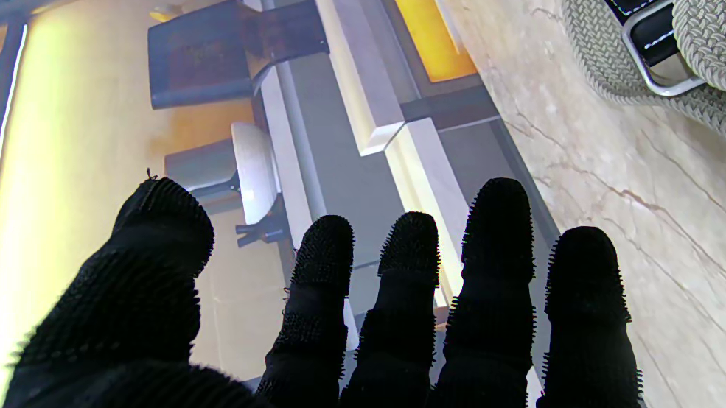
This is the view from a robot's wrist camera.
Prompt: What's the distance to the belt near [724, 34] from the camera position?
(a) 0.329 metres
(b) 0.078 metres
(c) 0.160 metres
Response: c

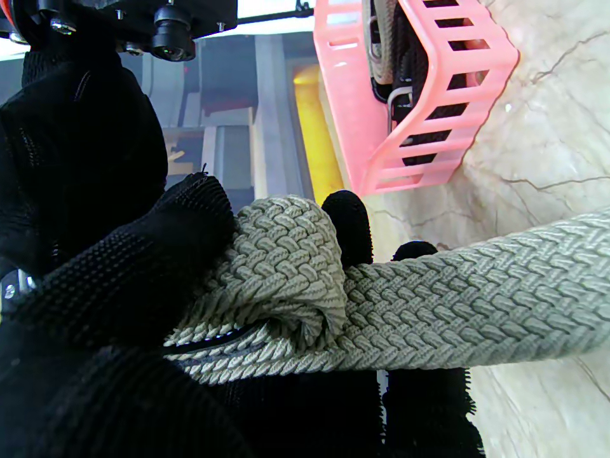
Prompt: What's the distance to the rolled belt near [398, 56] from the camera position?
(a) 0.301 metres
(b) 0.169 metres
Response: a

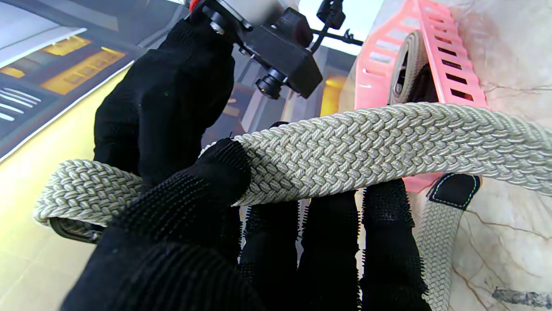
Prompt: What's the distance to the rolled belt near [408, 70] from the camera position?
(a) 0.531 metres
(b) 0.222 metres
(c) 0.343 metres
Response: c

